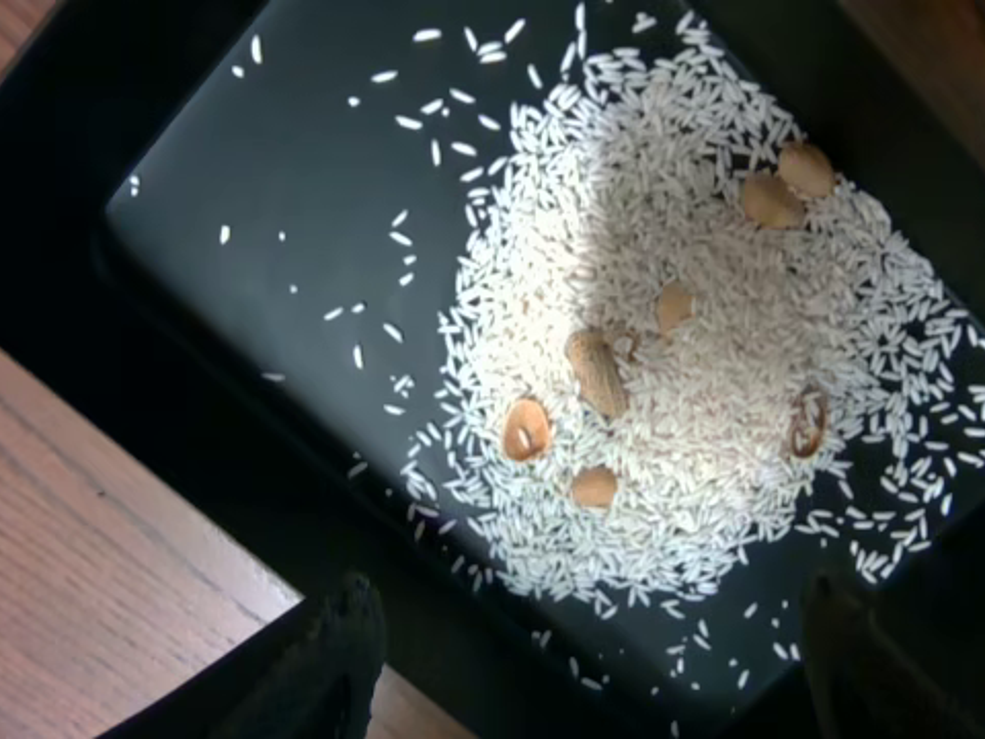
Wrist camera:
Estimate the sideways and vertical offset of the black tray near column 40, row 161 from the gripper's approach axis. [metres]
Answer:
left 0.131 metres / up 0.048 metres
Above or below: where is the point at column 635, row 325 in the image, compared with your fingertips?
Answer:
above
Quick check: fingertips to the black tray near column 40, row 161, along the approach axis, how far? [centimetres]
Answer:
9.4 centimetres
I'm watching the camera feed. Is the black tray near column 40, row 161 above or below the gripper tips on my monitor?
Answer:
above
